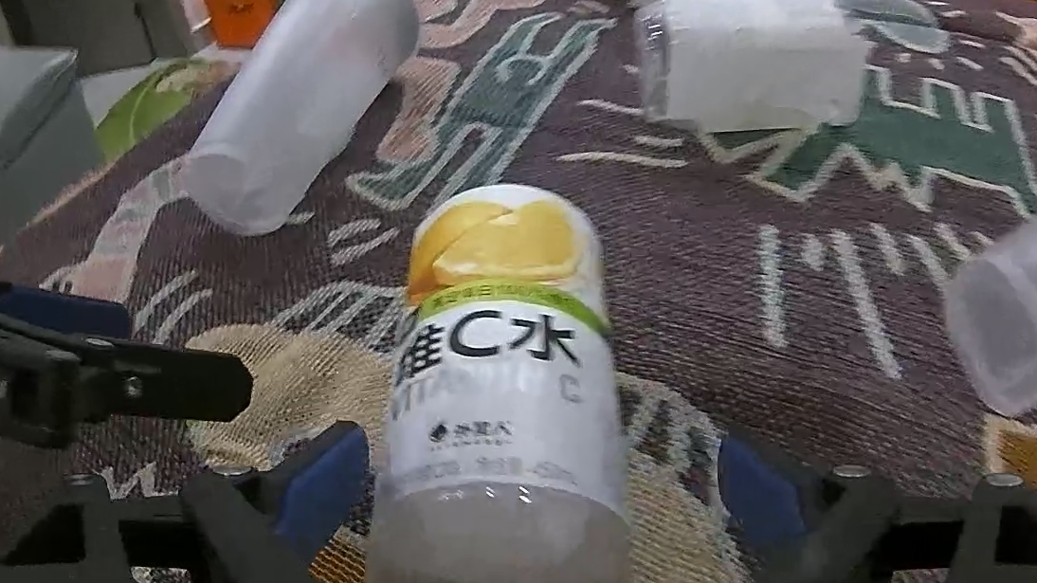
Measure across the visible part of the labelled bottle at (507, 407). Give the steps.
Physical span ≈ 5.5 cm
Opposite edges: (389, 407), (617, 407)
Apparent span = 617 - 389 = 228 px
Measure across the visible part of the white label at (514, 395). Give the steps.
Physical span ≈ 5.5 cm
Opposite edges: (393, 386), (617, 404)
Apparent span = √((617 - 393)² + (404 - 386)²) = 225 px
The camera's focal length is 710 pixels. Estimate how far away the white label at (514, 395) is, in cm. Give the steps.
Distance from the camera = focal length · physical span / apparent span = 710 · 5.5 / 225 = 17.4 cm
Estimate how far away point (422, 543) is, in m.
0.13
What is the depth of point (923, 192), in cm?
28.5
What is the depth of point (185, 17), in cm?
250.8
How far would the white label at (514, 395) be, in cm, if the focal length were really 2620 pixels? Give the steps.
Distance from the camera = focal length · physical span / apparent span = 2620 · 5.5 / 225 = 64.0 cm
